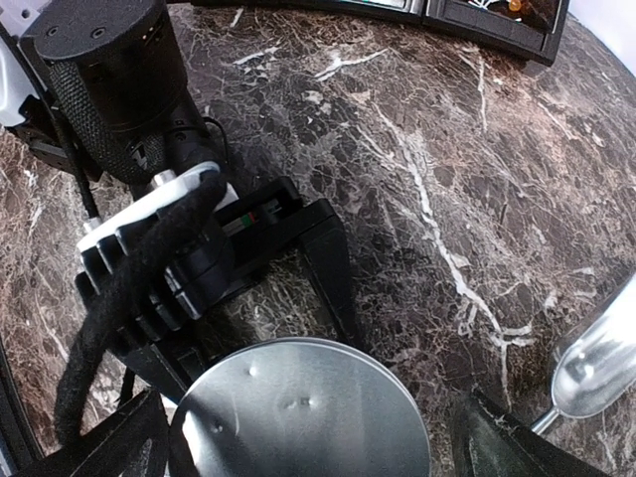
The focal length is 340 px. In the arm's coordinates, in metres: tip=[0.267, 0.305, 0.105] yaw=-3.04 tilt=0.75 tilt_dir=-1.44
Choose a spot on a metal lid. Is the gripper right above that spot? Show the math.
Metal lid: pixel (290, 406)
Going straight down, the gripper lands at: (309, 411)
Gap right in the image: about -0.006 m
Gap up in the image: about 0.002 m
Image right, in the arm's axes = (cos(yaw), sin(yaw)) = (cos(-3.04), sin(-3.04)) = (-0.995, -0.101)
Image up, in the arm's axes = (-sin(yaw), cos(yaw)) = (0.101, -0.995)
Move = gap right * image right + gap up * image up = -0.006 * (-0.995, -0.101) + 0.002 * (0.101, -0.995) = (0.006, -0.001) m
Target = tip + move = (0.267, 0.305) + (0.006, -0.001) = (0.273, 0.304) m
Distance to move = sqrt(0.006^2 + (-0.001)^2) = 0.006 m
Lined up (within 0.02 m)? 0.006 < 0.02, so yes
